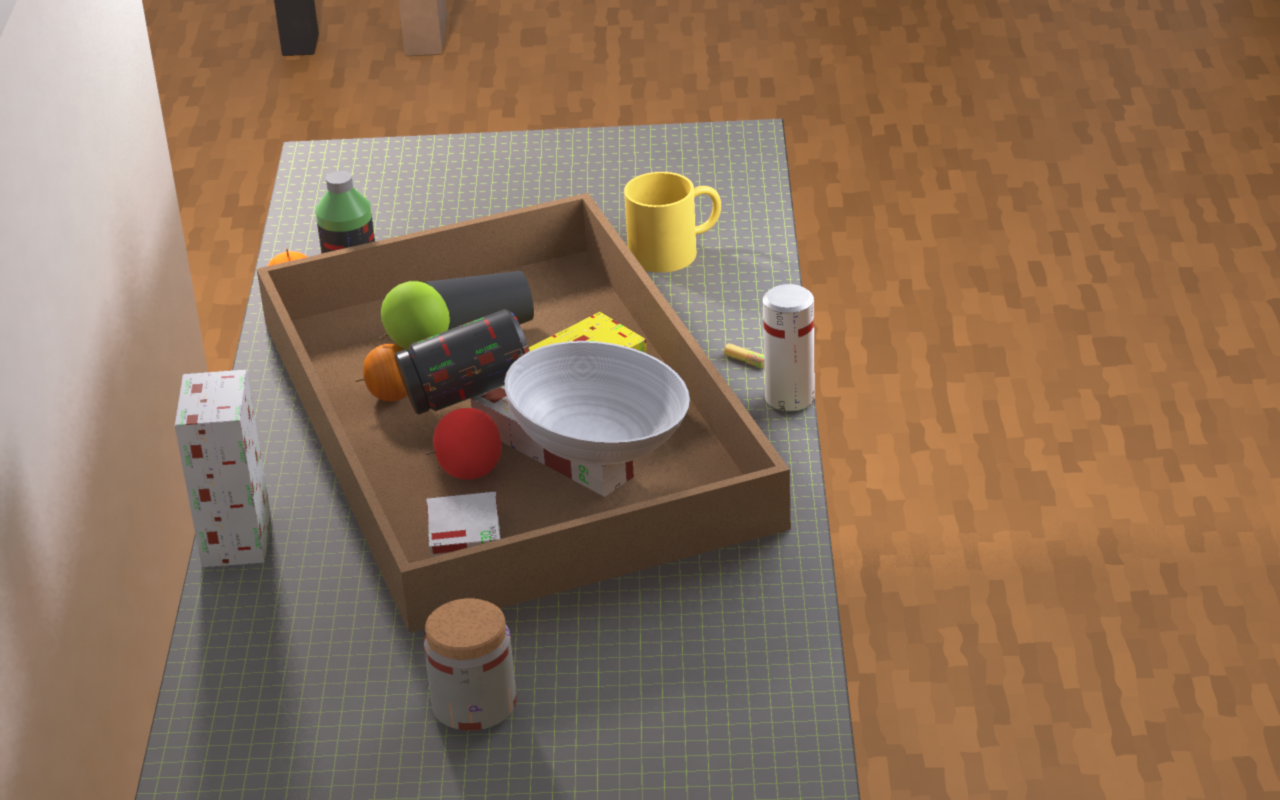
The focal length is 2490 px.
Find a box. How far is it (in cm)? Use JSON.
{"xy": [223, 468], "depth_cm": 243.6}
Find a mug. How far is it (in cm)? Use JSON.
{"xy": [665, 220], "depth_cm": 288.1}
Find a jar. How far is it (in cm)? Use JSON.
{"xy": [461, 361], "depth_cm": 258.8}
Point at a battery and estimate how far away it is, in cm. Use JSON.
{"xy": [744, 355], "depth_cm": 274.8}
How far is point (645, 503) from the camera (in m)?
2.431
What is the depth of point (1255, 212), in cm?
412.2
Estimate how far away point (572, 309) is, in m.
2.859
